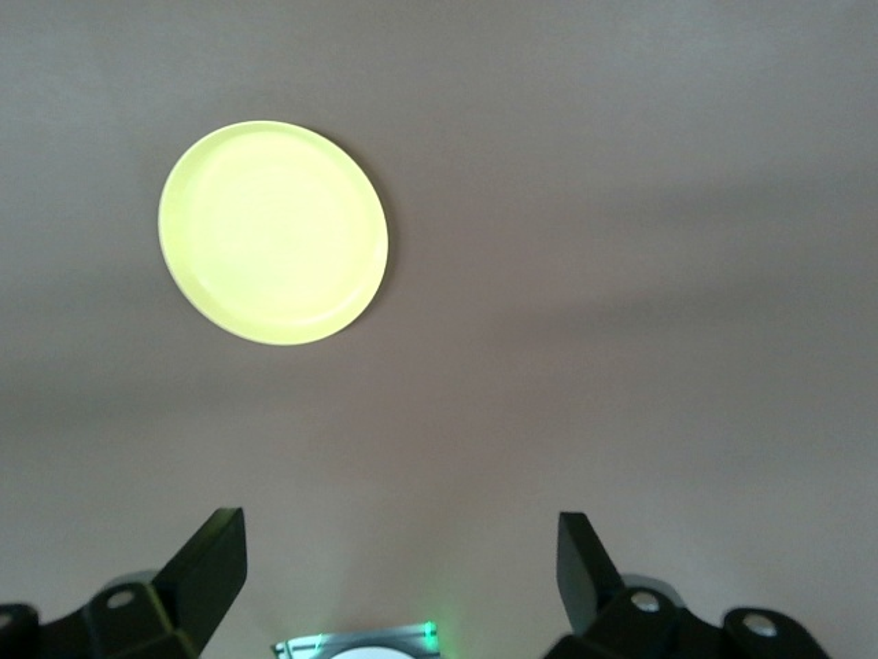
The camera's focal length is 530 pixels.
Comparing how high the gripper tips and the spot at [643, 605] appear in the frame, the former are higher.
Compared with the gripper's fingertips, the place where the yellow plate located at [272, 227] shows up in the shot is higher.
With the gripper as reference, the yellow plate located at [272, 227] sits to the left.
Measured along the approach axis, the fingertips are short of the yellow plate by 12 inches.
